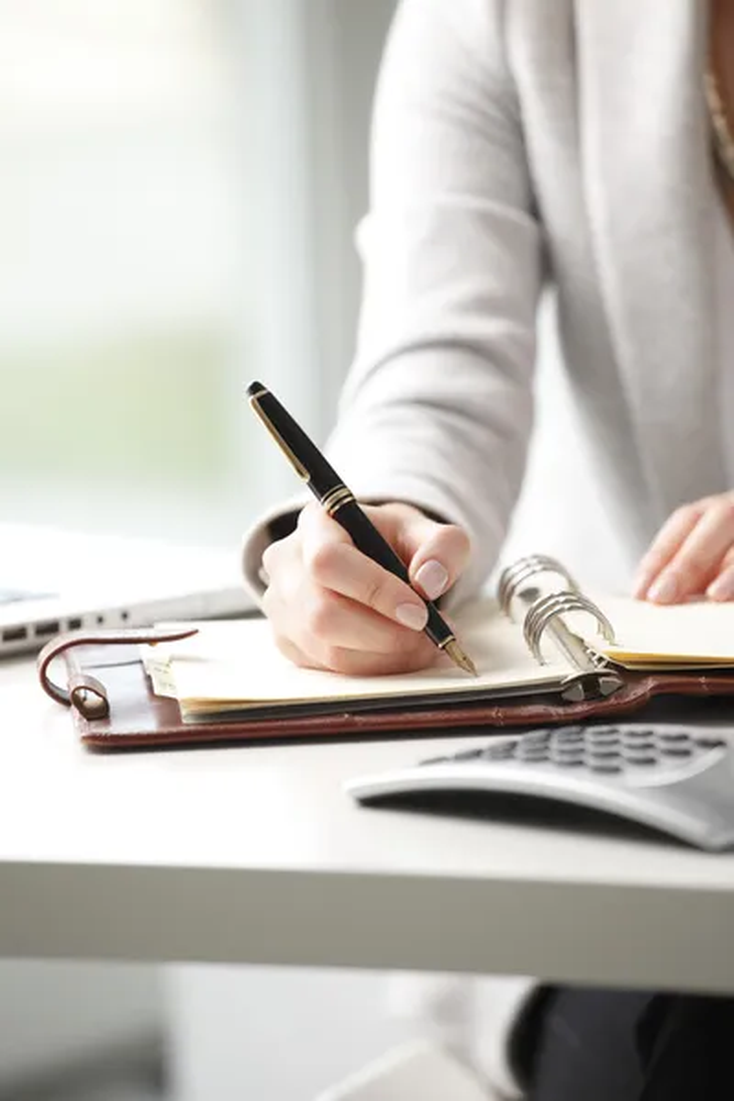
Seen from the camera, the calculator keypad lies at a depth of 31.5 inches.
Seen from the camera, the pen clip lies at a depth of 37.4 inches.
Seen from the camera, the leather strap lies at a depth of 36.9 inches.
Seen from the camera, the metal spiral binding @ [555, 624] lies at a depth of 37.9 inches.
